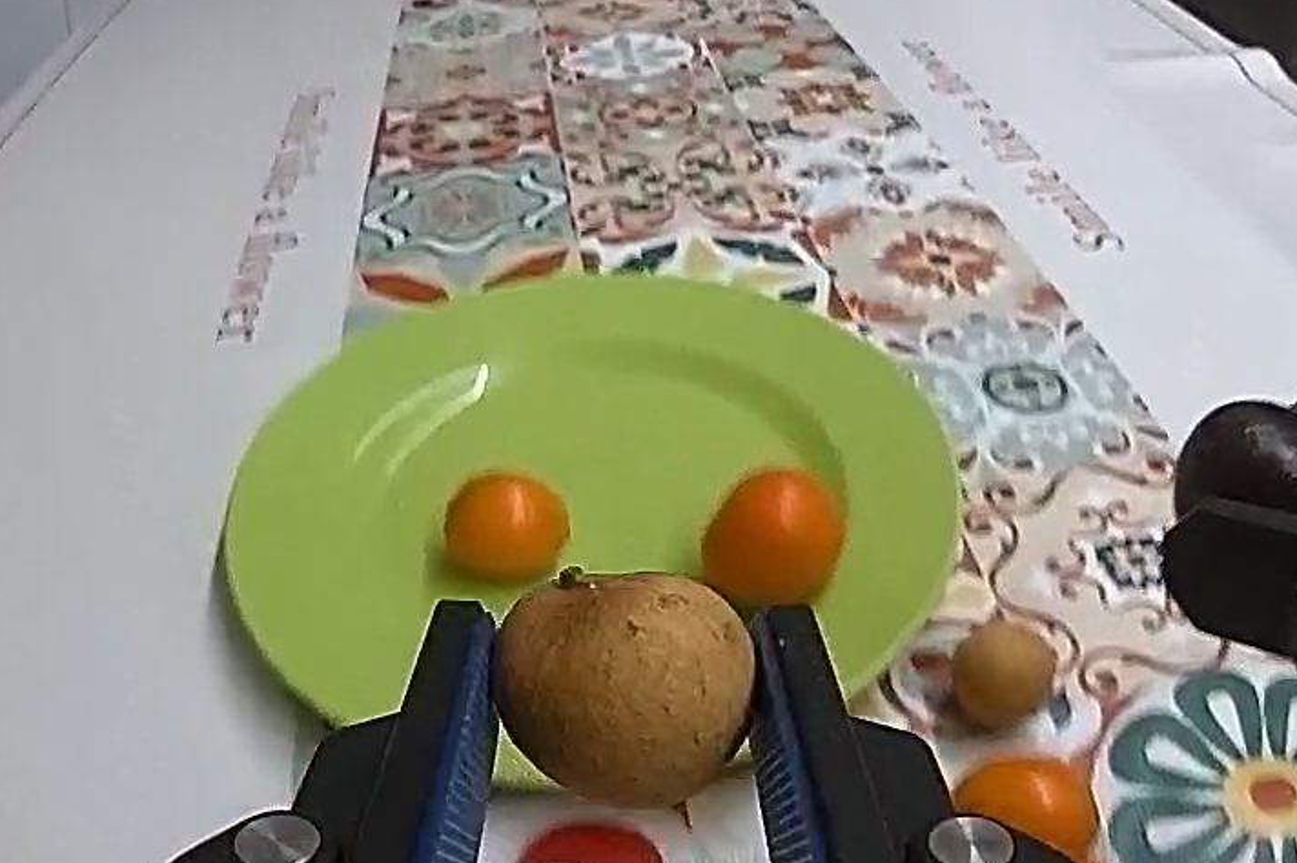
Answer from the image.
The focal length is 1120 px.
Prompt: width check, the tan round fruit located at column 618, row 678 vs 40 mm: is it wider
Write 1 for yes and 0 for no.
Response: 0

Prompt: What's the range from the camera to the green plate located at column 638, row 390?
Response: 387 mm.

Prompt: Checking: how far is the tan round fruit located at column 618, row 678 from my camera right now?
Response: 104 mm.

